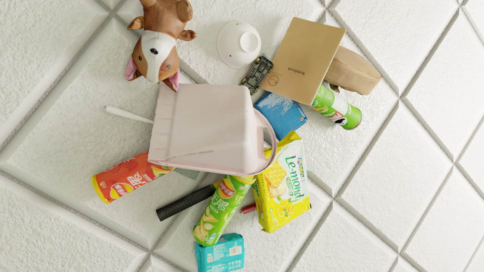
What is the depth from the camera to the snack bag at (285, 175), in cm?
90.5
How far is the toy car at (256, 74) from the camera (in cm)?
88.8
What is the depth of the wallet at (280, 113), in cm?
93.4
